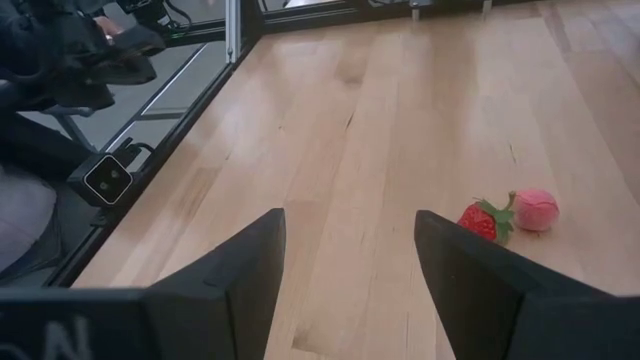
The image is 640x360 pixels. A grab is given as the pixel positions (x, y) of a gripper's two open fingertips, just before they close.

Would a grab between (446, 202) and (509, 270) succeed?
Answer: Yes

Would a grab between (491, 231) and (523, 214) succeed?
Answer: No

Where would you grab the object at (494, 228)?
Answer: [[453, 195], [569, 256]]

